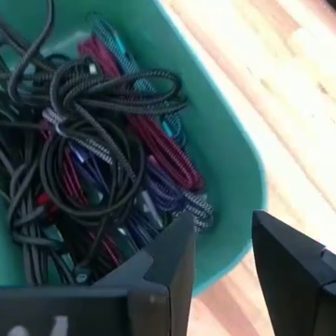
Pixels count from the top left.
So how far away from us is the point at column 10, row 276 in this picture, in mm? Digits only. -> 206
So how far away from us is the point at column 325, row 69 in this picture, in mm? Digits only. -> 282
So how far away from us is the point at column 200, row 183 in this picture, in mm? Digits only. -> 247
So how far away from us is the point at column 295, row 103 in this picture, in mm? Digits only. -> 279
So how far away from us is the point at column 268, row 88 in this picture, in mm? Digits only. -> 285
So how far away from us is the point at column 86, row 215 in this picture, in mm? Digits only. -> 223
